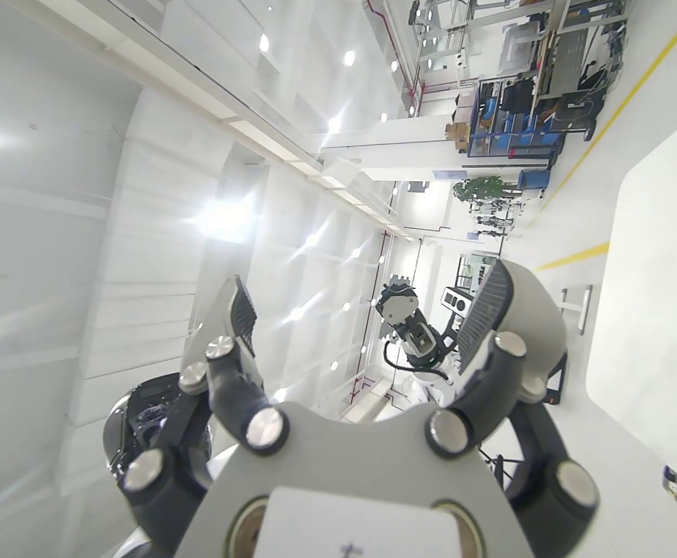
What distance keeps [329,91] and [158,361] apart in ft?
19.562

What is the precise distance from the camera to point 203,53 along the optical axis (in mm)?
2659

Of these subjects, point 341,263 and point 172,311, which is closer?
point 172,311

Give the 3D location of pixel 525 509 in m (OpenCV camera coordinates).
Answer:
(0.057, 0.069, 0.073)

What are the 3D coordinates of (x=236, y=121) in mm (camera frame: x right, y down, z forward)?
(-1296, -2039, 3048)

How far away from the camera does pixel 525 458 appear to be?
0.269 ft

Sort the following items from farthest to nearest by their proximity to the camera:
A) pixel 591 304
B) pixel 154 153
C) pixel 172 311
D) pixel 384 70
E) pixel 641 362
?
pixel 384 70
pixel 172 311
pixel 154 153
pixel 591 304
pixel 641 362

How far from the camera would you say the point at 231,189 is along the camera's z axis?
439.3cm

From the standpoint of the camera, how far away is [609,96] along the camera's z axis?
2.166 meters

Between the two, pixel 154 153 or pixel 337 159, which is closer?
pixel 154 153

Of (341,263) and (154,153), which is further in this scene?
(341,263)

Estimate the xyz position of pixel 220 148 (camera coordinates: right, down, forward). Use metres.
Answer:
(-1.697, -1.914, 3.498)

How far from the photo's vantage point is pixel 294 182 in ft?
16.494

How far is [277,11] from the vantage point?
3671mm

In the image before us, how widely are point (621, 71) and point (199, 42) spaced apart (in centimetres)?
444.3

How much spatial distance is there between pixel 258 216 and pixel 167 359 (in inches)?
102.14

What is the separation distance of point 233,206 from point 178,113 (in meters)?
1.489

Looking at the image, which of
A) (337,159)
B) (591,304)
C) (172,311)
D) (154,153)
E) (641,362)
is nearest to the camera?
(641,362)

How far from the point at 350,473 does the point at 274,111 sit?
4976 millimetres

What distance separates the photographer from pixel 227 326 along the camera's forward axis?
0.111 m

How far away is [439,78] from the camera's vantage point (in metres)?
6.376

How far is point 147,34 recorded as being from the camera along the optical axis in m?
1.995

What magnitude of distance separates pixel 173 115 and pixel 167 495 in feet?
13.179
